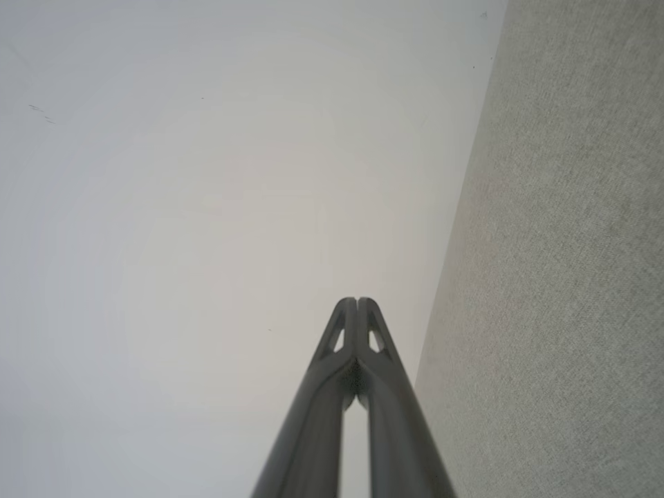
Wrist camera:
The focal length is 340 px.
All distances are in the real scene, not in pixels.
the spot at pixel (x=618, y=256) ↔ the spot at pixel (x=658, y=255) distance: 0.02 m
farther from viewpoint the spot at pixel (x=600, y=120) vs the spot at pixel (x=638, y=53): the spot at pixel (x=600, y=120)
range to the spot at pixel (x=658, y=255): 0.14 m
the spot at pixel (x=638, y=352) depth (from camera): 0.14 m
real distance the spot at pixel (x=600, y=120) to the spot at pixel (x=638, y=53): 0.03 m
the spot at pixel (x=631, y=52) depth (from camera): 0.15 m
depth at the spot at pixel (x=607, y=59): 0.16 m
